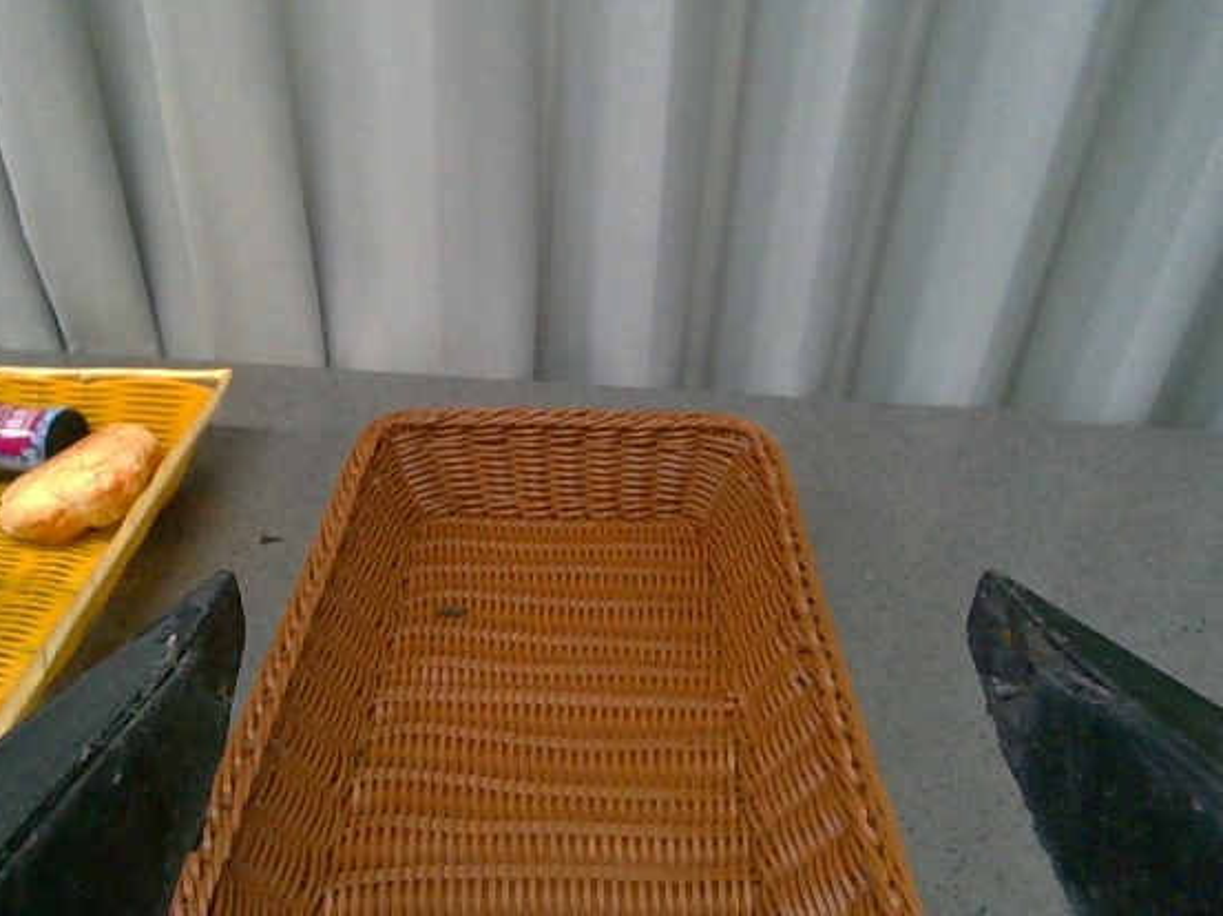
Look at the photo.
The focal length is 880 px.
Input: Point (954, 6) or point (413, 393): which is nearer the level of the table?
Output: point (413, 393)
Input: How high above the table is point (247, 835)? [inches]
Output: 1.9
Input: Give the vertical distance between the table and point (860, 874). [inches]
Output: 2.1
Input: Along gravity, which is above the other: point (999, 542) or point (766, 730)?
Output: point (766, 730)
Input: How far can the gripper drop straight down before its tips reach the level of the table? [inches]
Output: 10.7
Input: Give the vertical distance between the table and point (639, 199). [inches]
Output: 6.0
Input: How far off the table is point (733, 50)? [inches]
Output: 9.8
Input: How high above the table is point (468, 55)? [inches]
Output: 9.8
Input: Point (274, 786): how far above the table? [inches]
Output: 1.8
